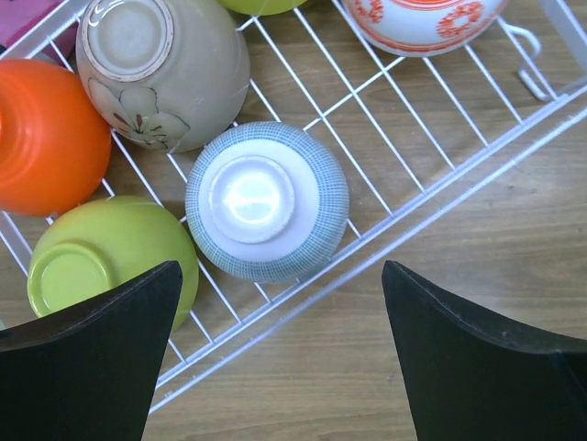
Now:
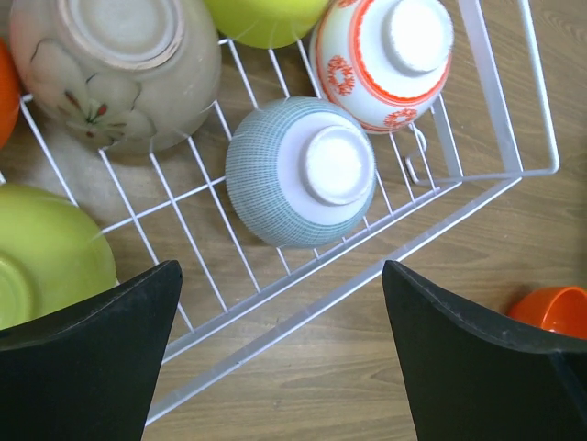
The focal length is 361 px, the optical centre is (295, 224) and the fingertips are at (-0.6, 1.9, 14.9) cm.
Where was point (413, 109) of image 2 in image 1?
[471, 3]
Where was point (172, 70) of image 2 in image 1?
[174, 66]
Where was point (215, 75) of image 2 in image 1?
[236, 60]
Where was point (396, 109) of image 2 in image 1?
[446, 12]
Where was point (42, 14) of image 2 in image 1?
[82, 60]
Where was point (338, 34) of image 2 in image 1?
out of view
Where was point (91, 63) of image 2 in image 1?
[114, 85]
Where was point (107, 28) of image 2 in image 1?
[120, 51]
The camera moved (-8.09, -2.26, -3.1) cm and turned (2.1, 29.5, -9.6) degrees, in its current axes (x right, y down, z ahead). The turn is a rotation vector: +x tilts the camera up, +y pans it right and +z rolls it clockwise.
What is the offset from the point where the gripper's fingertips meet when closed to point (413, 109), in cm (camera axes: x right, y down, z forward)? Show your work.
Same point in image 1: (471, 3)
Lens distortion: small
With the camera's turn undone = (471, 3) rotated by (-2.1, -29.5, 9.6) degrees = (300, 59)
Parallax in x = 300 − 413 = -113 px
Pixels from centre = 300 − 295 = 5 px
Depth = (focal length × move right − pixels from centre × move ahead) ÷ parallax = (361 × (-8.09) − 5 × (-3.1)) ÷ (-113) = (-2920.49 − (-15.5)) ÷ (-113) = -2904.99 ÷ (-113) = 25.7 cm
Right of the camera = (x − centre x) × depth ÷ focal length = (413 − 295) × 25.7 ÷ 361 = 8.4 cm
Down from the camera = (y − centre y) × depth ÷ focal length = (109 − 224) × 25.7 ÷ 361 = -8.2 cm
Offset = (right, down, depth) − fingertips = (8.4, -8.2, 25.7) − (-0.6, 1.9, 14.9) = (9.0, -10.1, 10.8) cm
If I closed now, would that point be between the fingertips? no
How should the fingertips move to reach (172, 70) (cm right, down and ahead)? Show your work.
Same point in image 1: (174, 66)
Lens distortion: small
With the camera's turn undone = (174, 66) rotated by (-2.1, -29.5, 9.6) degrees = (-53, -17)
Parallax in x = -53 − 172 = -225 px
Pixels from centre = -53 − 295 = -348 px
Depth = (focal length × move right − pixels from centre × move ahead) ÷ parallax = (361 × (-8.09) − (-348) × (-3.1)) ÷ (-225) = (-2920.49 − 1078.8) ÷ (-225) = -3999.29 ÷ (-225) = 17.8 cm
Right of the camera = (x − centre x) × depth ÷ focal length = (172 − 295) × 17.8 ÷ 361 = -6.1 cm
Down from the camera = (y − centre y) × depth ÷ focal length = (70 − 224) × 17.8 ÷ 361 = -7.6 cm
Offset = (right, down, depth) − fingertips = (-6.1, -7.6, 17.8) − (-0.6, 1.9, 14.9) = (-5.5, -9.5, 2.9) cm
If I closed now, would that point be between the fingertips? no
